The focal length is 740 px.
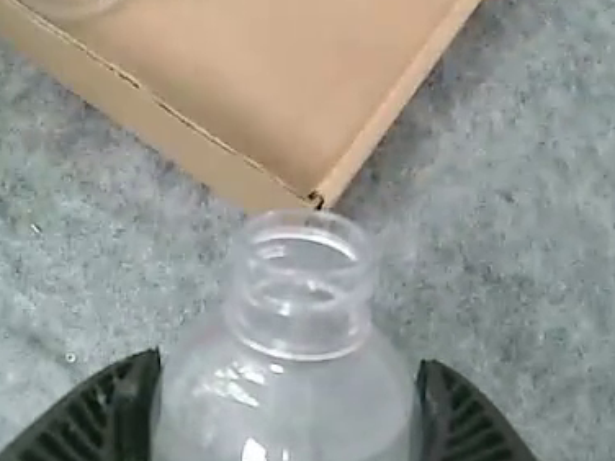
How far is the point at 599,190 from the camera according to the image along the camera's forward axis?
244 mm

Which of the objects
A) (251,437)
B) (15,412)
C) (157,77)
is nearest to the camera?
(251,437)

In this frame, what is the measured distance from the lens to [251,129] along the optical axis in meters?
0.23

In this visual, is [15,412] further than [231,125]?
No

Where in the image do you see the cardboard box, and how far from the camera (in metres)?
(211,170), 0.197 metres

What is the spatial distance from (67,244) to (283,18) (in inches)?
3.86

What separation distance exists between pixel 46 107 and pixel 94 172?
0.081 feet

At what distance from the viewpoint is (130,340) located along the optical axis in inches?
8.25

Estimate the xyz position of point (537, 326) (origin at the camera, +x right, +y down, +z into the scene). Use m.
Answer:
(0.071, 0.030, 0.232)

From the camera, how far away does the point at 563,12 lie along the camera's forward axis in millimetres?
254

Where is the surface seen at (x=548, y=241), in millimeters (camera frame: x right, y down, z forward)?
(76, 4, 238)

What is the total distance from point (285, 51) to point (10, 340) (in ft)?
0.40

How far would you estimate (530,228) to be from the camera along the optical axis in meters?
0.24

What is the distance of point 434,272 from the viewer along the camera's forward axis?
0.755ft

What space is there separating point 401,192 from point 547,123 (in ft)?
0.18

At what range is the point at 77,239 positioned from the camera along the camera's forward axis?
215 millimetres

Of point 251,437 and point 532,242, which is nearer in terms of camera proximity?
point 251,437

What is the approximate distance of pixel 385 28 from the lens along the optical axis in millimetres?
242
